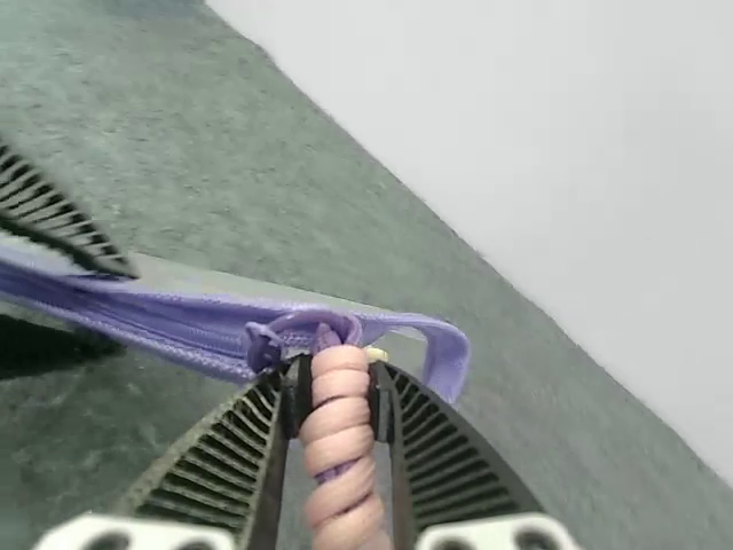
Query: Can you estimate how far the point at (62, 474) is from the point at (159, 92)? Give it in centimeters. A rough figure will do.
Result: Roughly 33 centimeters.
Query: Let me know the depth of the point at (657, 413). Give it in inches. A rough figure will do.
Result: It's roughly 22 inches from the lens.
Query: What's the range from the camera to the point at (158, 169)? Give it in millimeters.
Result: I'd say 392 millimeters.
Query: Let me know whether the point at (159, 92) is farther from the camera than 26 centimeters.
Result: yes
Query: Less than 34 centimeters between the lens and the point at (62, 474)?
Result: yes
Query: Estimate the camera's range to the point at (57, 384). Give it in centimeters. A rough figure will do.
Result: That's 27 centimeters.
